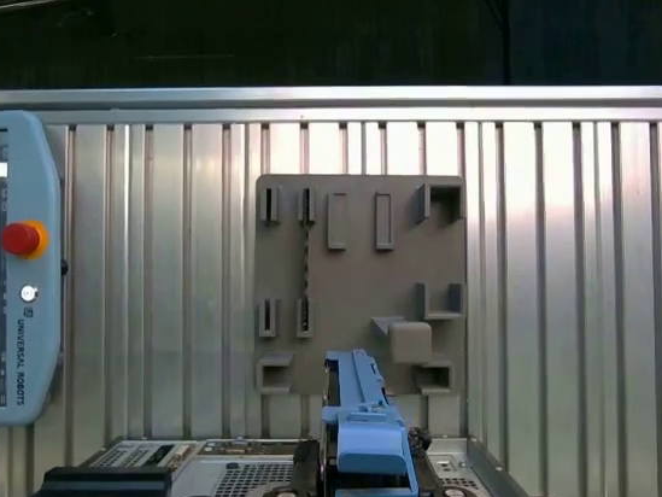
Measured from the camera, the spot at 141,298 is forty-eight centimetres away.
Compared with the spot at 192,226, the spot at 537,13 is farther from the lens by eighty-five centimetres.
Along the camera's viewing axis, the fixture plate seen at 362,284 is forty-seven centimetres out.
The distance between the lens and the spot at 480,1 is one hundred thirty-three centimetres.
The distance between the lens and the spot at 511,199 is forty-nine centimetres.
From the lens, the spot at 474,403 is about forty-seven centimetres away.
The distance from the fixture plate seen at 362,284 to the spot at 537,13 is one hundred twenty-two centimetres.
The spot at 214,176 has a depth from the camera of forty-eight centimetres.
